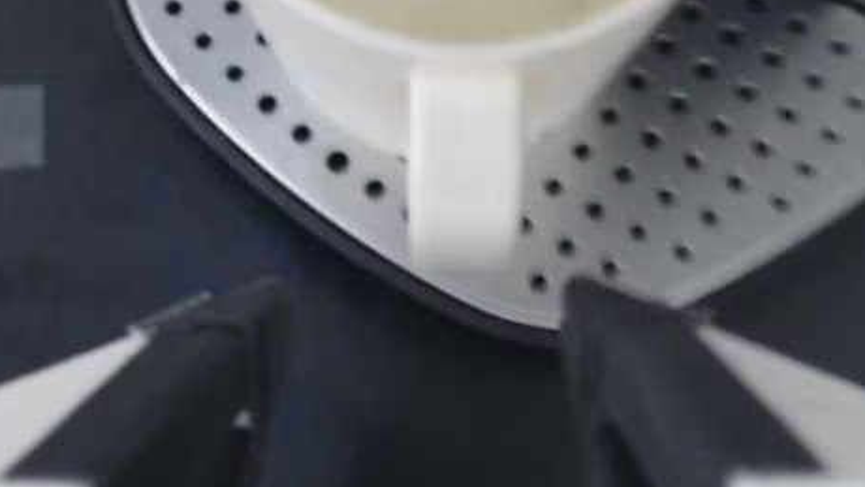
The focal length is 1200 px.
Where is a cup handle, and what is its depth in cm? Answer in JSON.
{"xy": [467, 115], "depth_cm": 15.8}
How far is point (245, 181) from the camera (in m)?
0.267
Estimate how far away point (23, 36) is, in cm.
26.9
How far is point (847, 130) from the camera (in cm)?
23.4
